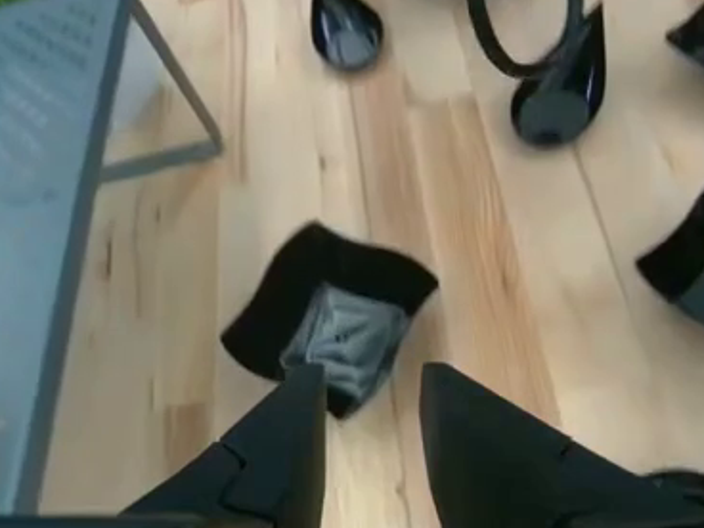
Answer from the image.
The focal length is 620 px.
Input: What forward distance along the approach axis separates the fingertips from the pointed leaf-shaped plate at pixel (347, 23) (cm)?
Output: ~37.4 centimetres
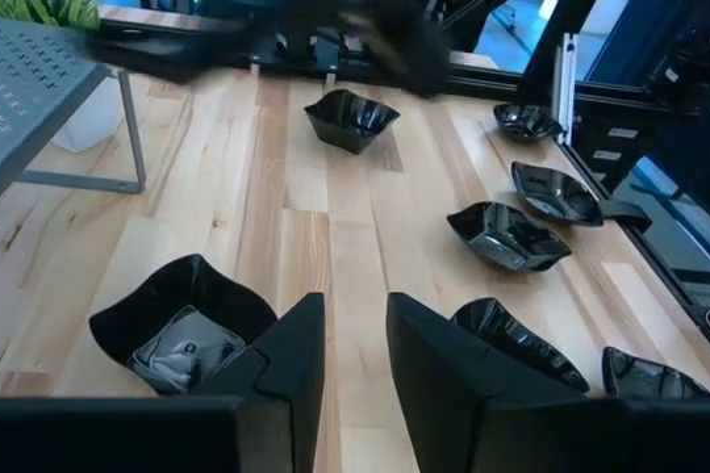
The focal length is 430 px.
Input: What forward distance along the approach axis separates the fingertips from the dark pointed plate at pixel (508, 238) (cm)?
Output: ~25.8 centimetres
